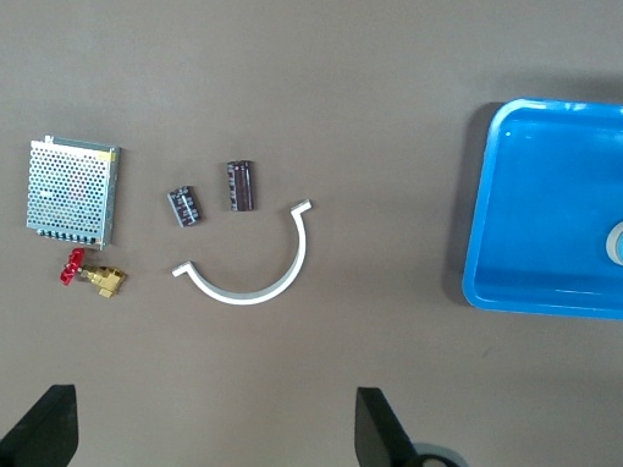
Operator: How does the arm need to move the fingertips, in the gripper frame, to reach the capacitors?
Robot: 0.2 inches to the right, then 3.5 inches up, then 17.3 inches forward
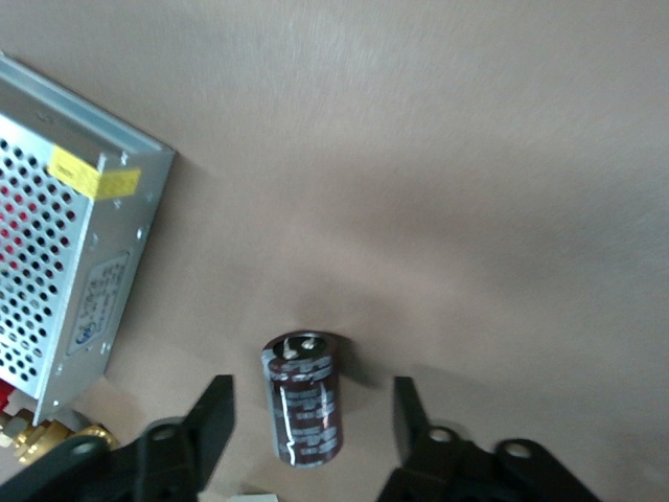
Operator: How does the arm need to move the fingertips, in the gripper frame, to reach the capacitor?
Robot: 0.1 inches to the left, then 0.5 inches up, then 0.6 inches back
